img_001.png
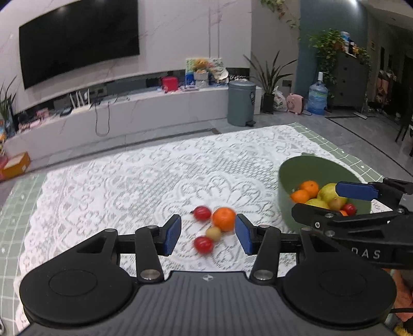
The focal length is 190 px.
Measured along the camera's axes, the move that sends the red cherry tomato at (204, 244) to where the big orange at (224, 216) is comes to 3 cm to the right, 4 cm up and 3 cm forward.
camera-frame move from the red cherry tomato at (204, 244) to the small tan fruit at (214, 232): 2 cm to the right, 1 cm up and 2 cm forward
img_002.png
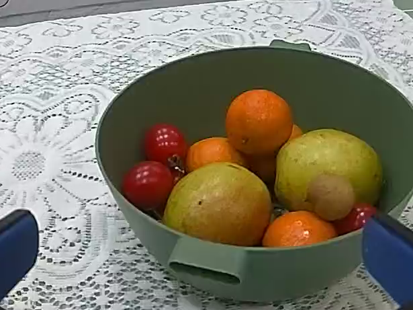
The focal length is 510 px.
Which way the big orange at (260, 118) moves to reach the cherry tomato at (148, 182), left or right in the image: left.
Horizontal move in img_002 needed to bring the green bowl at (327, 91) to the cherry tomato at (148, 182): left.
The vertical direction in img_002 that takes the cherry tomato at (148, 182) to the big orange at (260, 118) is up.
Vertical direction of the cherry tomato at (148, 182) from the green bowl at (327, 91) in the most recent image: down
